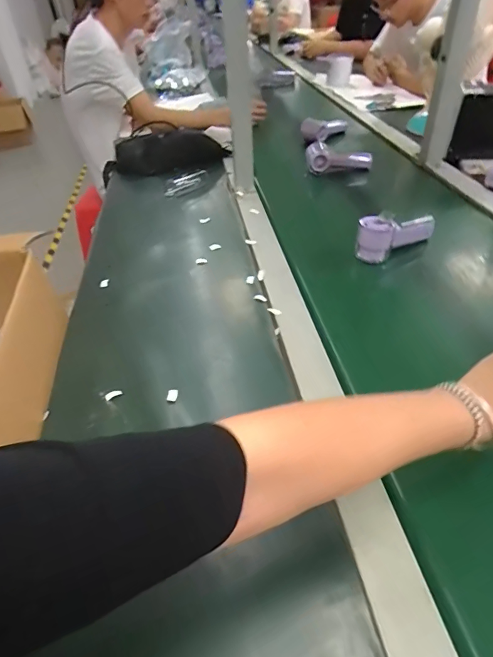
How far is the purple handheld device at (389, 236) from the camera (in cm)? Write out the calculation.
Endpoints: (356, 235), (431, 236)
Real span ≈ 12.6 cm
Span in the image = √((431 − 356)² + (236 − 235)²) = 75 px
Focal length ≈ 430 px
Distance from the camera = focal length × real span ÷ span in the image = 430 × 12.6 ÷ 75 = 72.2 cm
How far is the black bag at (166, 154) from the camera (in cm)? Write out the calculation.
Endpoints: (102, 176), (230, 151)
Real span ≈ 35.1 cm
Span in the image = √((230 − 102)² + (176 − 151)²) = 130 px
Distance from the camera = focal length × real span ÷ span in the image = 430 × 35.1 ÷ 130 = 116.1 cm
